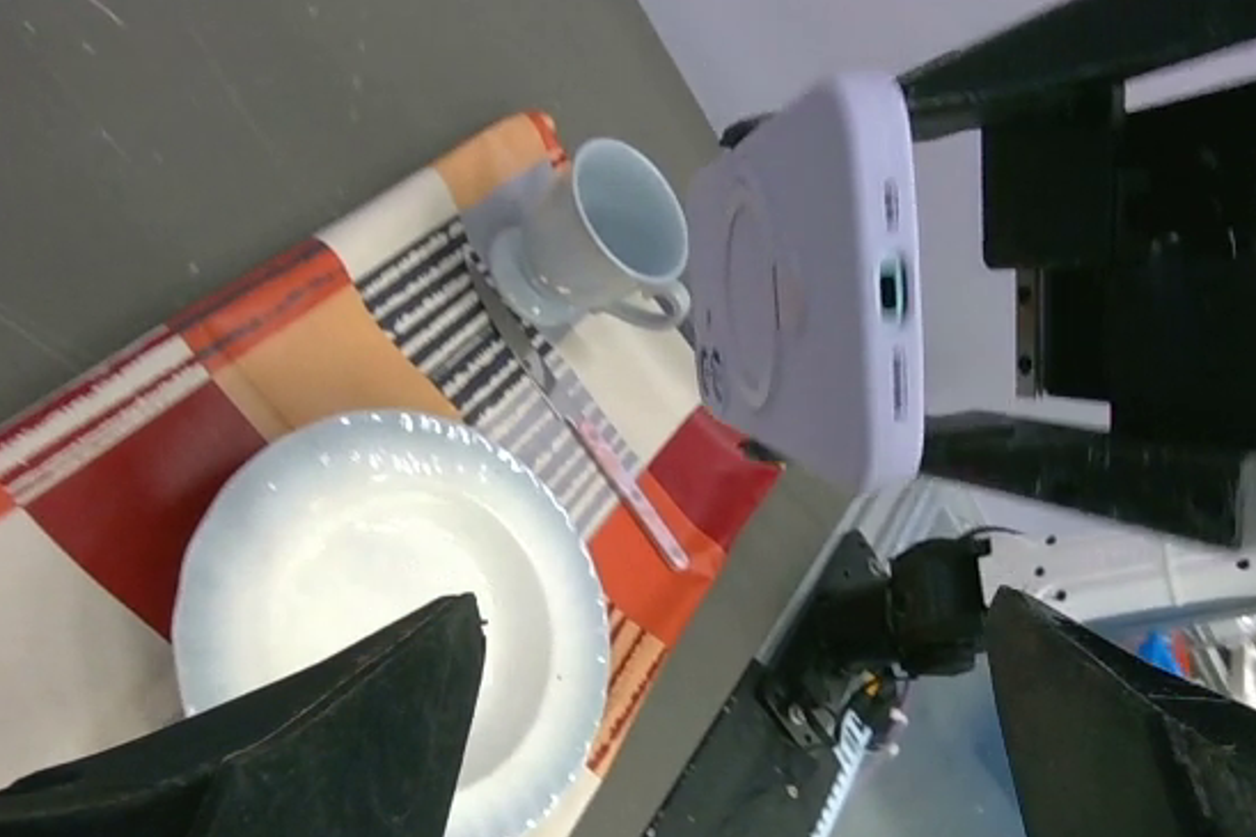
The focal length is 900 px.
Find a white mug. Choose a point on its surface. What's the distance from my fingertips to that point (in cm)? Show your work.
Where the fingertips would meet: pixel (730, 614), depth ~ 14.9 cm
White mug: pixel (603, 262), depth ~ 48.2 cm
Forward = object depth - fingertip depth = 48.2 - 14.9 = 33.3 cm
Right of the fingertips ~ -6.6 cm
Down from the fingertips ~ -14.6 cm
Distance = sqrt(forward**2 + right**2 + down**2) = sqrt(33.3**2 + (-6.6)**2 + (-14.6)**2) = 37.0 cm
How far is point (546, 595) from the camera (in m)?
0.467
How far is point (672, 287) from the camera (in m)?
0.520
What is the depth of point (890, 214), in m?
0.150
